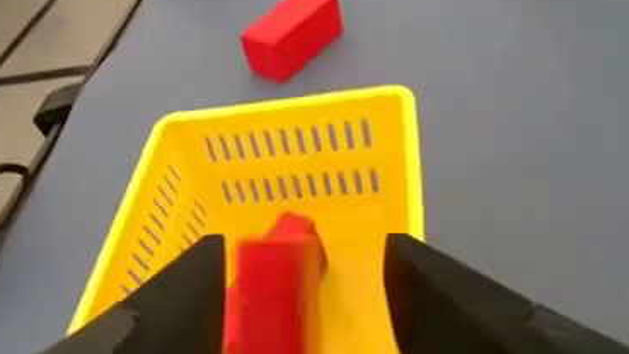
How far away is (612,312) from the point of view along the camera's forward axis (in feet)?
0.65

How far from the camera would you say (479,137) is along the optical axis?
26.8cm

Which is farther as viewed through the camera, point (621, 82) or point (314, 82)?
point (314, 82)

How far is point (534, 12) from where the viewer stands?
1.073 ft

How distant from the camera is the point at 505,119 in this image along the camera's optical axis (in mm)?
273

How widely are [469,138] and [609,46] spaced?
9.2 centimetres

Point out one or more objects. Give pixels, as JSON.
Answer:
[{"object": "red block", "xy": [270, 320]}]

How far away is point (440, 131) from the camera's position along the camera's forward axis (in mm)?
277

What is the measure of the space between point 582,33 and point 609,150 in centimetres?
8.9

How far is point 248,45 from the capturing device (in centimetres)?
33.2

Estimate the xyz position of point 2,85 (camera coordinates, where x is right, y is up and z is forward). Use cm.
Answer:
(-107.1, 31.2, 176.1)

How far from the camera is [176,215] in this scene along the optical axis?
23.7 centimetres

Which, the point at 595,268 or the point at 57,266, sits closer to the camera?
the point at 595,268

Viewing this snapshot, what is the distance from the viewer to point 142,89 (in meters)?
0.37

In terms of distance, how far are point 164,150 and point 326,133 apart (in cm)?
7.1

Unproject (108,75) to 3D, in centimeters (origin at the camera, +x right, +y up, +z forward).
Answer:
(-15.5, 7.6, 39.4)

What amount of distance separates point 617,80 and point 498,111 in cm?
5.6

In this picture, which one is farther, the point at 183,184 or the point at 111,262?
the point at 183,184
